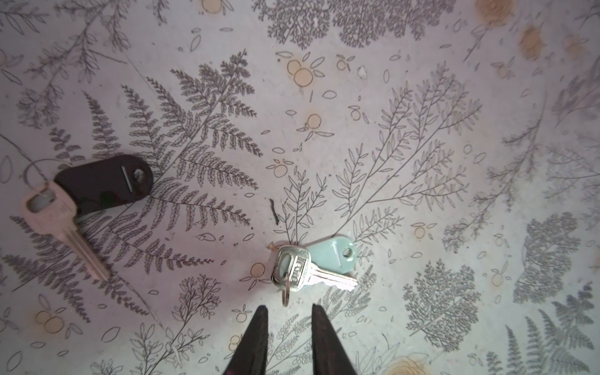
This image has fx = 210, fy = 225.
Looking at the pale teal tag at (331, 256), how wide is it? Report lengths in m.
0.03m.
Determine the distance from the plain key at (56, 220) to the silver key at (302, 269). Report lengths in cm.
13cm.
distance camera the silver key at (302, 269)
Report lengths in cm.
13cm.
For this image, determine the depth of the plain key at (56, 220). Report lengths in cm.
10cm.
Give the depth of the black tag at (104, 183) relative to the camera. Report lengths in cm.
10cm.
